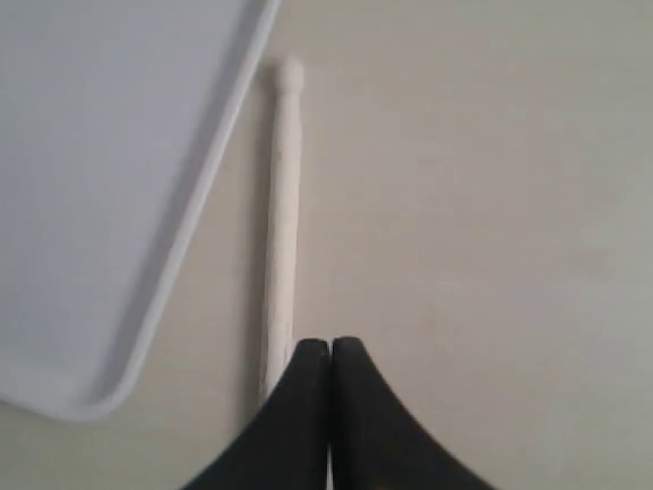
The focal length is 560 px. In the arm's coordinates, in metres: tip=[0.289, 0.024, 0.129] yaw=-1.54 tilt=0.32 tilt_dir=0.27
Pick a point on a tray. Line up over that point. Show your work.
Tray: pixel (209, 179)
Going straight down, the gripper lands at: (346, 284)
Offset right in the picture: about -0.066 m
Offset up in the picture: about 0.047 m
Picture right, in the arm's axes = (cos(yaw), sin(yaw)) = (cos(-1.54), sin(-1.54)) = (0.031, -1.000)
Picture up, in the arm's axes = (-sin(yaw), cos(yaw)) = (1.000, 0.031)
Move = offset right * picture right + offset up * picture up = -0.066 * (0.031, -1.000) + 0.047 * (1.000, 0.031) = (0.045, 0.067) m
Goal = tip + move = (0.289, 0.024) + (0.045, 0.067) = (0.334, 0.091) m
Length of the move = sqrt(0.045^2 + 0.067^2) = 0.081 m
Lined up before the move (within 0.02 m)? 0.081 >= 0.02, so no
